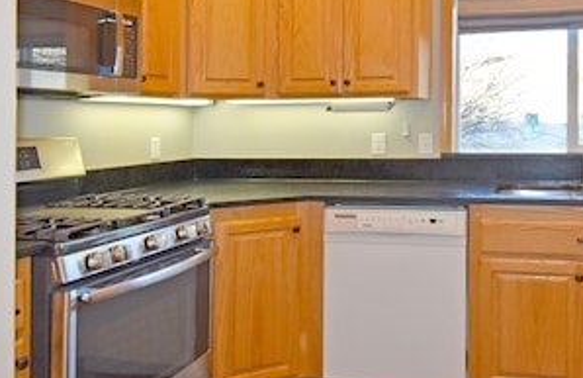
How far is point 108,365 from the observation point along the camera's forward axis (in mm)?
2253

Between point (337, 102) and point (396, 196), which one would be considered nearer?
point (396, 196)

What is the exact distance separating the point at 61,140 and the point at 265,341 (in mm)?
1184

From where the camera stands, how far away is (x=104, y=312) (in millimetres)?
2204

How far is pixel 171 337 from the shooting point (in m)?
2.59

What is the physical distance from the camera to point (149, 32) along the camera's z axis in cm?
299

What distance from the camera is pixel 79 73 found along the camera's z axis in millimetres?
2466

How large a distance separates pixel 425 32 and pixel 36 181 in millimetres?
1844

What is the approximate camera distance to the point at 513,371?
3.04 metres

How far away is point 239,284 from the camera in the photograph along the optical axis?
9.96 feet

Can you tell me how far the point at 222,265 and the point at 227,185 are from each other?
69 centimetres

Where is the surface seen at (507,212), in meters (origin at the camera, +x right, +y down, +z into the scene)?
(0.88, 0.09, 2.97)

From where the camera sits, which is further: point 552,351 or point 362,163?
point 362,163

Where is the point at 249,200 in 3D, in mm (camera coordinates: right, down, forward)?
(-173, 43, 3016)

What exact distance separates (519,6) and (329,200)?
53.4 inches

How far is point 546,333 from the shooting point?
9.79ft

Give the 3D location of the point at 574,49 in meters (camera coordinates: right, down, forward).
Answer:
(1.38, -0.68, 3.46)

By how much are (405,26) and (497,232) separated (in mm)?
1006

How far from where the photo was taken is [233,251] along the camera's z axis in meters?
3.01

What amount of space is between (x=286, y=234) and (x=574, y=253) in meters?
1.17
